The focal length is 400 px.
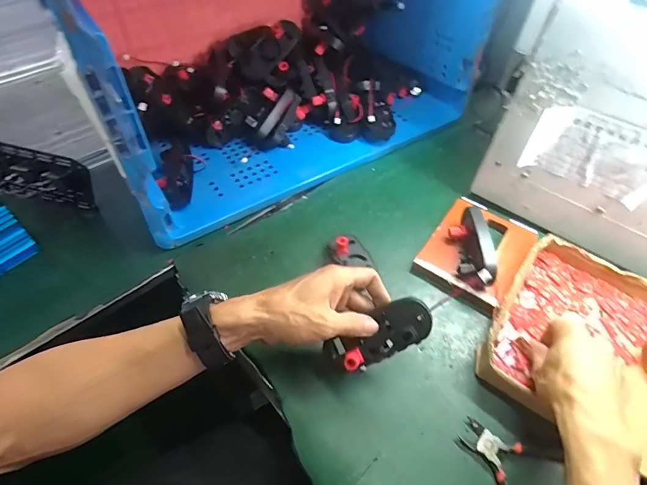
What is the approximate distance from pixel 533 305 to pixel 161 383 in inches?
17.14

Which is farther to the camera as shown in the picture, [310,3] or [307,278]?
[310,3]

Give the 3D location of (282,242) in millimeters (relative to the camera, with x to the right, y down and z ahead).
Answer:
(-58, 0, 574)

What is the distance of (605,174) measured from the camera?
1.581 feet

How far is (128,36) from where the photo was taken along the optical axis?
621mm

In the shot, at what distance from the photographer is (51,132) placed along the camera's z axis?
2.429 feet

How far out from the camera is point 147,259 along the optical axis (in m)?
0.55

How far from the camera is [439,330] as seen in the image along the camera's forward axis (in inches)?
19.16

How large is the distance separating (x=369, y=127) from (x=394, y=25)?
0.22m

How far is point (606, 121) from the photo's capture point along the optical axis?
44.9cm

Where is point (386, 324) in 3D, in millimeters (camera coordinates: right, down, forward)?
(65, 84, 413)

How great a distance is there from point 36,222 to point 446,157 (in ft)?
2.11

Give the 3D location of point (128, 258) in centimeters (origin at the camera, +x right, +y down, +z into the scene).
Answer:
(-26.8, 2.2, 55.1)

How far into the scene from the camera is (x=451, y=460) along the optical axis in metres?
0.40

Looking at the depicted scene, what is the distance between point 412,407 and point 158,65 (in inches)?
26.09

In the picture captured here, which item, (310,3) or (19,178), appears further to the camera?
(310,3)

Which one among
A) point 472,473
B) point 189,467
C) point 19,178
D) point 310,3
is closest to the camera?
point 472,473

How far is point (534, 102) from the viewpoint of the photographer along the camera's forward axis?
48.6 cm

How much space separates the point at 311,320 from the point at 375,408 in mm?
142

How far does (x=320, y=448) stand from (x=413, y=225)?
32.8 cm

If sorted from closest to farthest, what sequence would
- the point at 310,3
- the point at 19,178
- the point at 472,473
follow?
the point at 472,473 < the point at 19,178 < the point at 310,3

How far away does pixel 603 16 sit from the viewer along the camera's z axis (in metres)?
0.42
